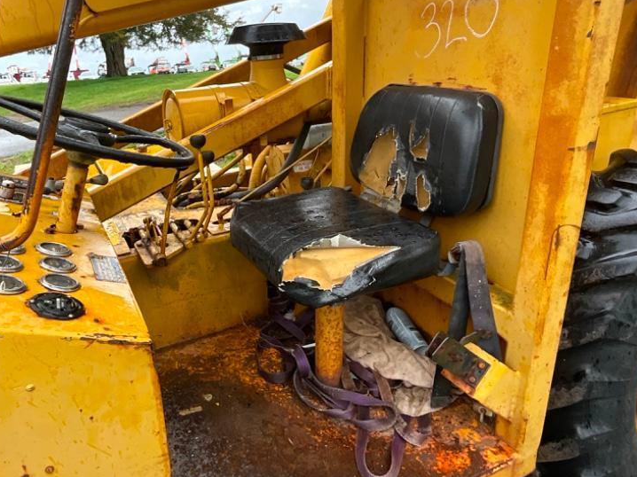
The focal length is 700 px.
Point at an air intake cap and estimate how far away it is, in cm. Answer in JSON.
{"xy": [265, 39], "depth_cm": 213.7}
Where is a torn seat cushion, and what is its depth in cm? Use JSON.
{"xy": [335, 237], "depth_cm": 138.2}
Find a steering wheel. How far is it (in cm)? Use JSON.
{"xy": [80, 131], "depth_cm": 133.1}
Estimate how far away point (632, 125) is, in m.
1.626
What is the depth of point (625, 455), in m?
1.419
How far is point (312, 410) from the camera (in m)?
1.584
